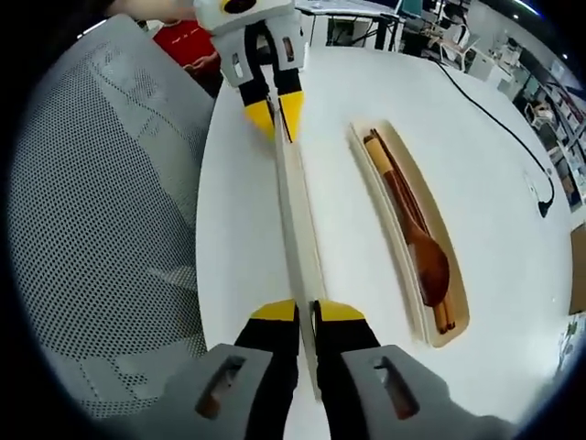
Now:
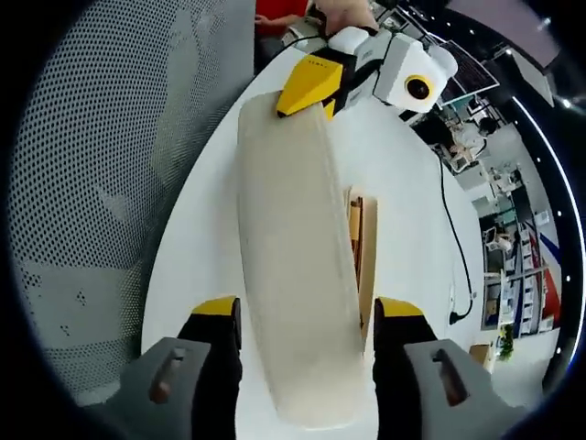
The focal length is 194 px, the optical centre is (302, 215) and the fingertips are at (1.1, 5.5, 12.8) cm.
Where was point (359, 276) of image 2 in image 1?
[417, 208]
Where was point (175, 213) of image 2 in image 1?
[199, 241]
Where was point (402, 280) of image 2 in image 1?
[471, 193]
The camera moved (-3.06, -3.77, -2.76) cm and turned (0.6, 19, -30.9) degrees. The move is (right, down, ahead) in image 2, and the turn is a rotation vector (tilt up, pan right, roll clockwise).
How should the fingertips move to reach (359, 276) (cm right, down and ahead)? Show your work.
In image 1: (417, 208)
Lens distortion: large, but it mostly cancels out here
With the camera's turn undone = (417, 208) rotated by (-0.6, -19, 30.9) degrees = (333, 248)
Parallax in y = 248 - 276 = -28 px
Pixels from centre = 248 - 215 = 33 px
Depth = (focal length * move down - pixels from centre * move ahead) / parallax = (194 * (-3.77) - 33 * (-2.76)) / (-28) = (-731.38 - (-91.08)) / (-28) = -640.3 / (-28) = 22.9 cm
Right of the camera ~ 7.2 cm
Down from the camera ~ 7.7 cm
Offset = (right, down, depth) - fingertips = (7.2, 7.7, 22.9) - (1.1, 5.5, 12.8) = (6.1, 2.2, 10.1) cm
If I closed now, would that point be between the fingertips? no
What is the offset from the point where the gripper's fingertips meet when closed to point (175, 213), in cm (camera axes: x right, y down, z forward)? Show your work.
In image 1: (199, 241)
Lens distortion: large, but it mostly cancels out here
With the camera's turn undone = (199, 241) rotated by (-0.6, -19, 30.9) degrees = (99, 157)
Parallax in x = 99 - 175 = -76 px
Pixels from centre = 99 - 302 = -203 px
Depth = (focal length * move right - pixels from centre * move ahead) / parallax = (194 * (-3.06) - (-203) * (-2.76)) / (-76) = (-593.64 - 560.28) / (-76) = -1153.92 / (-76) = 15.2 cm
Right of the camera ~ -11.8 cm
Down from the camera ~ -0.2 cm
Offset = (right, down, depth) - fingertips = (-11.8, -0.2, 15.2) - (1.1, 5.5, 12.8) = (-12.9, -5.7, 2.4) cm
If I closed now, would that point be between the fingertips? no
